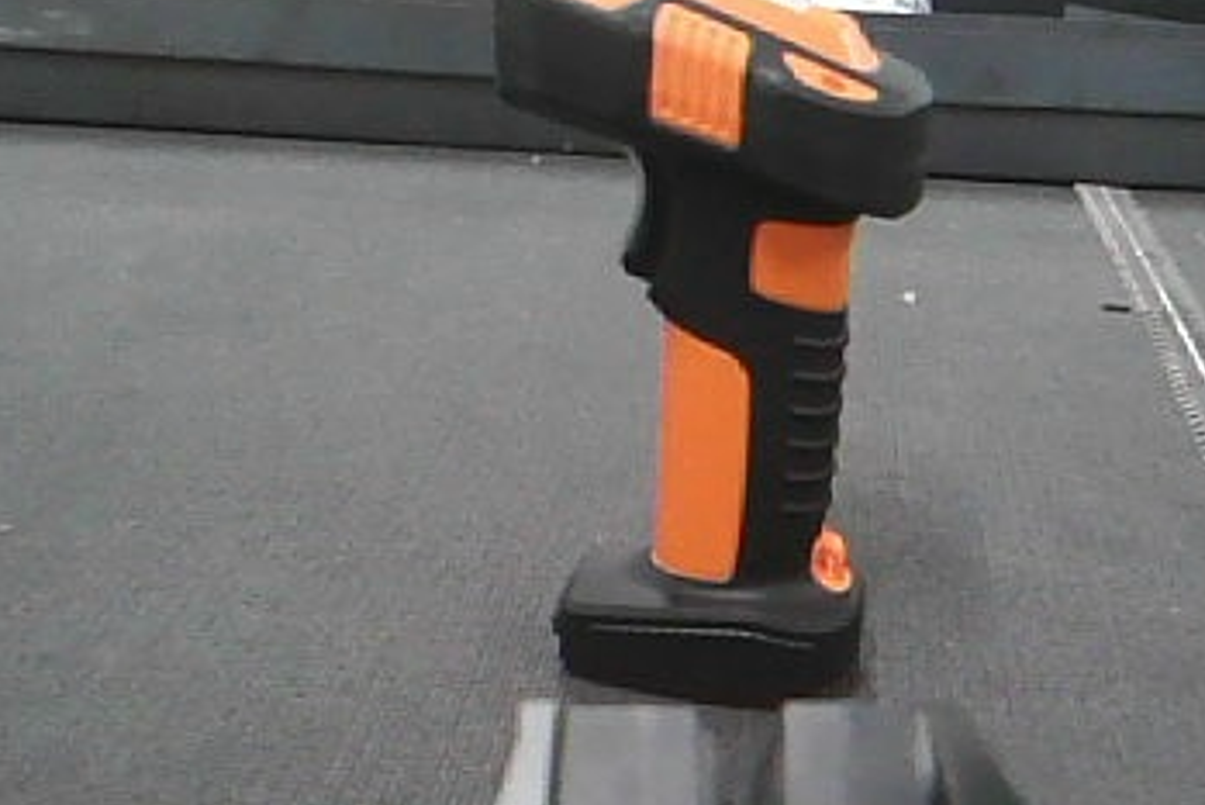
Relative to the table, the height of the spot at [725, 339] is 9 centimetres.
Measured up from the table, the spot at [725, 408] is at 7 centimetres.
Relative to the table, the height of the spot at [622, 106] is 15 centimetres.
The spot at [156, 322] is 0 centimetres above the table.
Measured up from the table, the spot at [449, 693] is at 0 centimetres.
